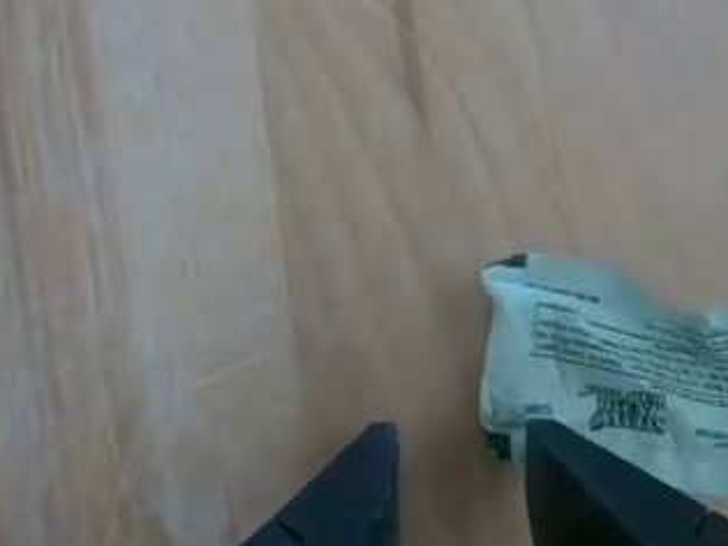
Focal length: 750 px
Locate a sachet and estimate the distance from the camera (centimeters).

<502, 426>, 10 centimetres

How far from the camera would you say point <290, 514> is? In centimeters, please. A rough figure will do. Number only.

8

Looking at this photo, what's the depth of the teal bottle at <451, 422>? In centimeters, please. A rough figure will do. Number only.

No teal bottle in this image

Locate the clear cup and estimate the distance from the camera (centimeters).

Clear cup not found

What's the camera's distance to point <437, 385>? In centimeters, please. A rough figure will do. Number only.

11

